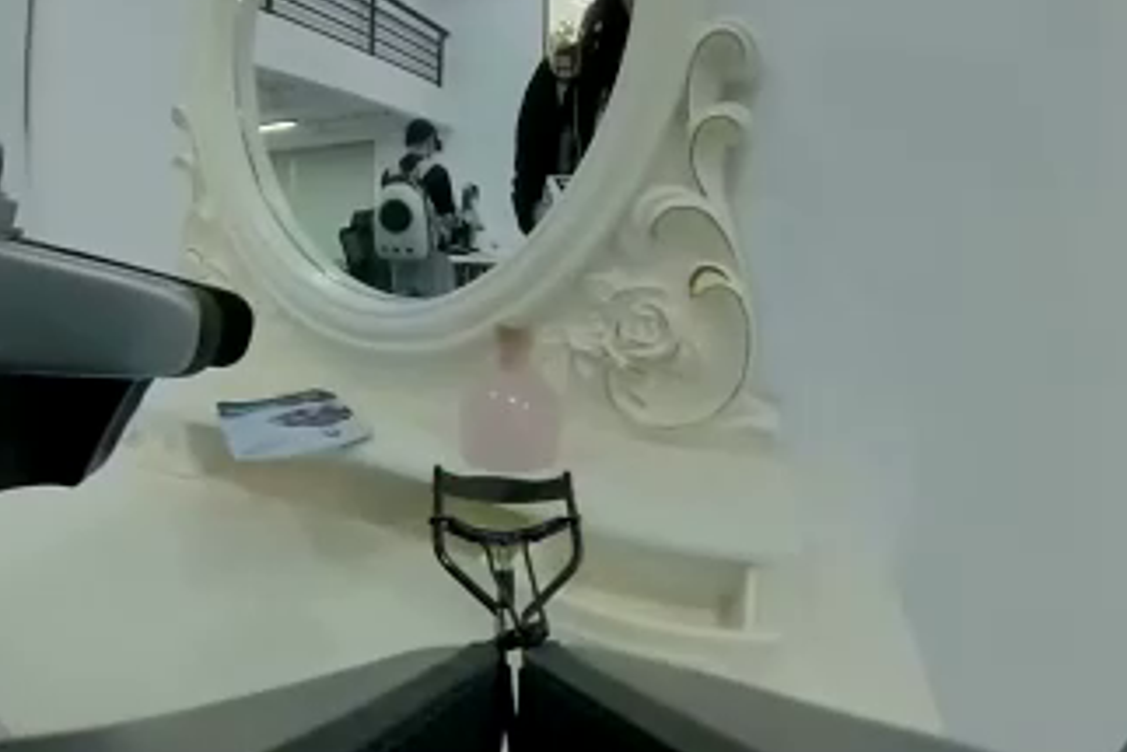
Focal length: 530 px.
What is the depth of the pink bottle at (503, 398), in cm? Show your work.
True span: about 6.9 cm
Opposite edges: (463, 398), (558, 398)
Span in pixels = 558 - 463 = 95 px
Depth = focal length * true span / span in pixels = 530 * 6.9 / 95 = 38.5 cm
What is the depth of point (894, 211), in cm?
32.1
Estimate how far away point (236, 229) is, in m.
0.537
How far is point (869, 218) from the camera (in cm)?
32.9
